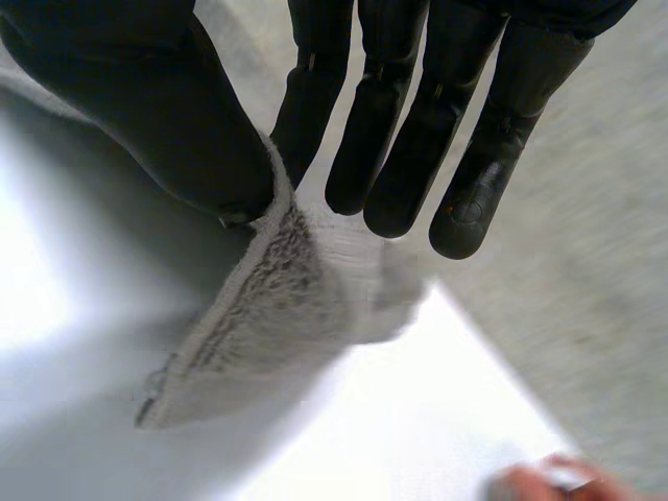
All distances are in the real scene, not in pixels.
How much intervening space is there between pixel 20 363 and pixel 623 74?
0.652 meters

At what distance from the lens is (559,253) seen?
0.549 metres

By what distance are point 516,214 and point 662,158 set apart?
175 mm

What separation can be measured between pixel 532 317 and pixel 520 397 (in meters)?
0.109

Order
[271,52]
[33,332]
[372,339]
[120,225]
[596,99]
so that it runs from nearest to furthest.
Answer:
[33,332] < [120,225] < [372,339] < [596,99] < [271,52]

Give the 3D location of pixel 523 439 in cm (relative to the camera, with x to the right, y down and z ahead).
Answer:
(21.4, 21.4, 45.3)

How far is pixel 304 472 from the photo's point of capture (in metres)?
0.211

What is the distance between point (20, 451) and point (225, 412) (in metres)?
0.086

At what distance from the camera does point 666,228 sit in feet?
1.621

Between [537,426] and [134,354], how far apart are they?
1.699 feet

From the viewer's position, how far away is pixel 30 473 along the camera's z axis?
135 millimetres

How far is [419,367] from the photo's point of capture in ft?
1.266

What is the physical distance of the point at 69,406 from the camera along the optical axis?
0.156 meters

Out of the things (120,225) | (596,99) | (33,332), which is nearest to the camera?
(33,332)

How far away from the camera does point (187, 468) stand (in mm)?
171

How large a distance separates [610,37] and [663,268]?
29.6 cm

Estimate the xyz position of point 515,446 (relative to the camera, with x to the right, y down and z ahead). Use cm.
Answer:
(19.2, 20.7, 42.4)

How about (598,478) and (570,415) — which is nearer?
(598,478)

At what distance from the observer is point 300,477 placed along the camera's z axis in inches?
8.15

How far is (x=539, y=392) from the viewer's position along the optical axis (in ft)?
1.864

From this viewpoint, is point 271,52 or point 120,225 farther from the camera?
point 271,52

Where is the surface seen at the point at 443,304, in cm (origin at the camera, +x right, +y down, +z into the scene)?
(16.1, 8.2, 58.7)

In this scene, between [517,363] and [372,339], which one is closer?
[372,339]
